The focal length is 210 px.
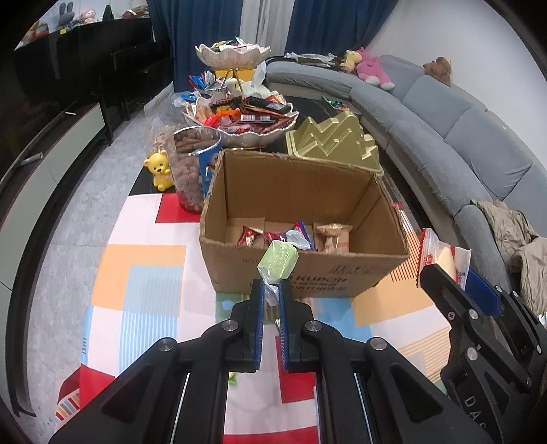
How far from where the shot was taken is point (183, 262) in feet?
1.081

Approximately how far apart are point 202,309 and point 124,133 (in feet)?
5.934

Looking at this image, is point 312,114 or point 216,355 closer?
point 216,355

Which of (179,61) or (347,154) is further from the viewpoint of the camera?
(179,61)

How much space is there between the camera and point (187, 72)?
174.0 cm

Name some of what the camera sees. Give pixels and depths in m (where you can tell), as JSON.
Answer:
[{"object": "sofa", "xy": [444, 130]}, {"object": "jar", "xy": [192, 167], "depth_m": 0.305}, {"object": "box", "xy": [304, 218], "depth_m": 0.378}, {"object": "bench", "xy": [144, 273], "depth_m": 0.306}]

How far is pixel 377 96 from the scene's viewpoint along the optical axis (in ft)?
4.094

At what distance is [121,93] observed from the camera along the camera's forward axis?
1150 mm

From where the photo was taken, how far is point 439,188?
73.8 cm

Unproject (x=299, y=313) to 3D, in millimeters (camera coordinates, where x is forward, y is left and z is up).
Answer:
(88, -13, -36)

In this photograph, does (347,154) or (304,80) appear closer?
(347,154)

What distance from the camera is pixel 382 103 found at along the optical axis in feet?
3.783

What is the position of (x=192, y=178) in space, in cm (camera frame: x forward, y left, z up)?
(32.2, 12.9, 8.8)

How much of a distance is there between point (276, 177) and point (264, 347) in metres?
0.247

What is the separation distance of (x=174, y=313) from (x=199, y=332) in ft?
0.160

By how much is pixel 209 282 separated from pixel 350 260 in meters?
0.217

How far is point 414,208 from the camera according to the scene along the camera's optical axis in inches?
43.35

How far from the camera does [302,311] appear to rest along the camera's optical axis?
90mm
